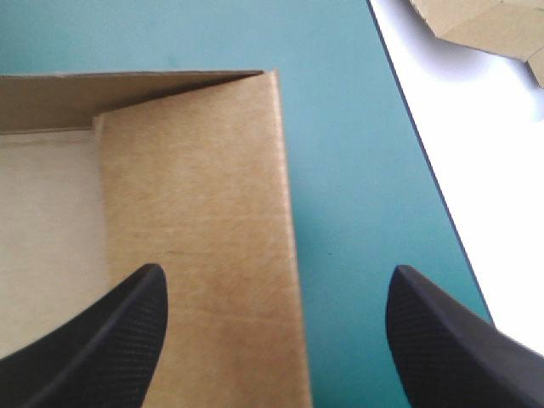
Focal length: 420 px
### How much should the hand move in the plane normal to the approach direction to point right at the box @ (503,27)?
right by 17.0cm, up by 7.1cm

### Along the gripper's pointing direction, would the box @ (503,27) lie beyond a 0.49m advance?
no

